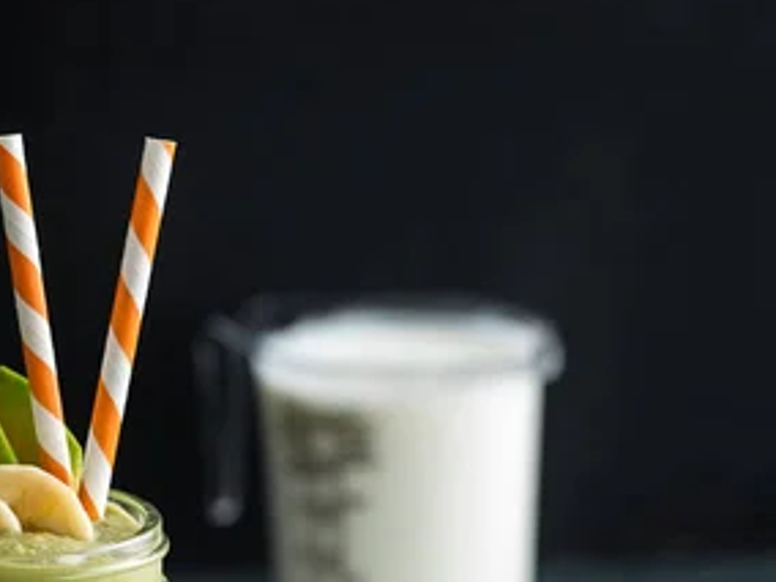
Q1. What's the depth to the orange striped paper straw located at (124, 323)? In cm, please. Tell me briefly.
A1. Roughly 92.3 cm from the viewpoint.

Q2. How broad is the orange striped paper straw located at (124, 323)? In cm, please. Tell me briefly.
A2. I'd say 0.7 cm.

